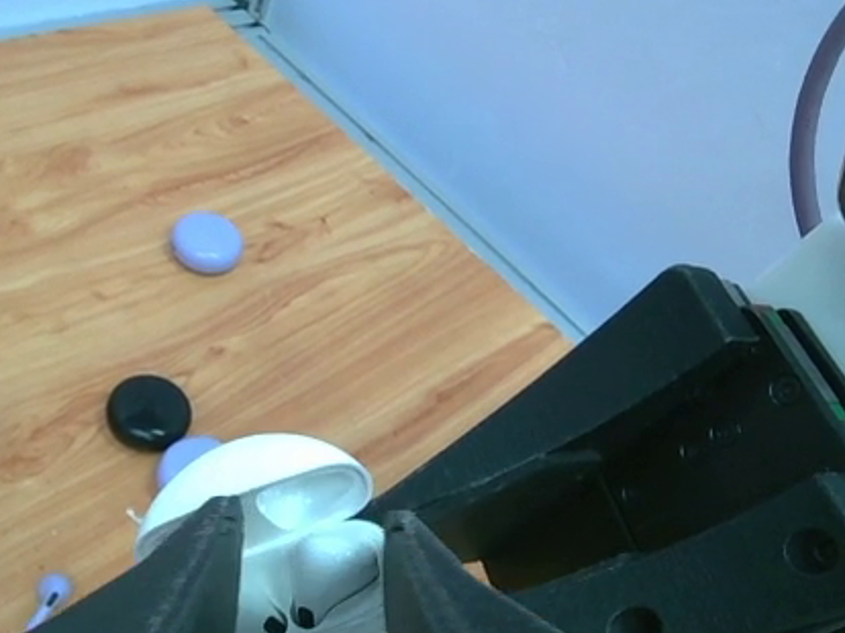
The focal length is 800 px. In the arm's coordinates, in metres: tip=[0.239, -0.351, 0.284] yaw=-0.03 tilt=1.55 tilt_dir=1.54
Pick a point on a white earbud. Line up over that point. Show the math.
White earbud: pixel (335, 560)
Spot straight below the gripper: (304, 529)
Gap right in the image ≈ 0.005 m
Gap up in the image ≈ -0.006 m
Image right, in the arm's axes = (cos(yaw), sin(yaw)) = (cos(-0.03), sin(-0.03)) = (1.000, -0.030)
Image up, in the arm's axes = (-sin(yaw), cos(yaw)) = (0.030, 1.000)
Move = gap right × image right + gap up × image up = 0.005 × (1.000, -0.030) + (-0.006) × (0.030, 1.000) = (0.005, -0.006) m
Target = tip + move = (0.239, -0.351) + (0.005, -0.006) = (0.244, -0.357) m
Distance to move = √(0.005² + (-0.006)²) = 0.008 m
Lined up before the move (within 0.02 m)? 0.008 < 0.02, so yes
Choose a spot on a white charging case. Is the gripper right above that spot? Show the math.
White charging case: pixel (301, 484)
Spot straight below the gripper: (304, 529)
Gap right in the image ≈ -0.003 m
Gap up in the image ≈ 0.005 m
Image right, in the arm's axes = (cos(yaw), sin(yaw)) = (cos(-0.03), sin(-0.03)) = (1.000, -0.030)
Image up, in the arm's axes = (-sin(yaw), cos(yaw)) = (0.030, 1.000)
Move = gap right × image right + gap up × image up = -0.003 × (1.000, -0.030) + 0.005 × (0.030, 1.000) = (-0.003, 0.005) m
Target = tip + move = (0.239, -0.351) + (-0.003, 0.005) = (0.236, -0.346) m
Distance to move = √((-0.003)² + 0.005²) = 0.006 m
Lined up (within 0.02 m)? 0.006 < 0.02, so yes
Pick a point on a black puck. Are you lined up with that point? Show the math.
Black puck: pixel (150, 413)
Spot straight below the gripper: (304, 529)
Gap right in the image ≈ -0.027 m
Gap up in the image ≈ 0.209 m
Image right, in the arm's axes = (cos(yaw), sin(yaw)) = (cos(-0.03), sin(-0.03)) = (1.000, -0.030)
Image up, in the arm's axes = (-sin(yaw), cos(yaw)) = (0.030, 1.000)
Move = gap right × image right + gap up × image up = -0.027 × (1.000, -0.030) + 0.209 × (0.030, 1.000) = (-0.021, 0.210) m
Target = tip + move = (0.239, -0.351) + (-0.021, 0.210) = (0.218, -0.141) m
Distance to move = √((-0.021)² + 0.210²) = 0.211 m
Lined up (within 0.02 m)? 0.211 ≥ 0.02, so no
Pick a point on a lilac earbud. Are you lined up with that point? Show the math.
Lilac earbud: pixel (56, 587)
Spot straight below the gripper: (304, 529)
Gap right in the image ≈ -0.055 m
Gap up in the image ≈ 0.101 m, ignoring height (the point only appears below the landing spot because of the viewpoint)
Image right, in the arm's axes = (cos(yaw), sin(yaw)) = (cos(-0.03), sin(-0.03)) = (1.000, -0.030)
Image up, in the arm's axes = (-sin(yaw), cos(yaw)) = (0.030, 1.000)
Move = gap right × image right + gap up × image up = -0.055 × (1.000, -0.030) + 0.101 × (0.030, 1.000) = (-0.052, 0.103) m
Target = tip + move = (0.239, -0.351) + (-0.052, 0.103) = (0.187, -0.248) m
Distance to move = √((-0.052)² + 0.103²) = 0.115 m
Lined up (within 0.02 m)? 0.115 ≥ 0.02, so no
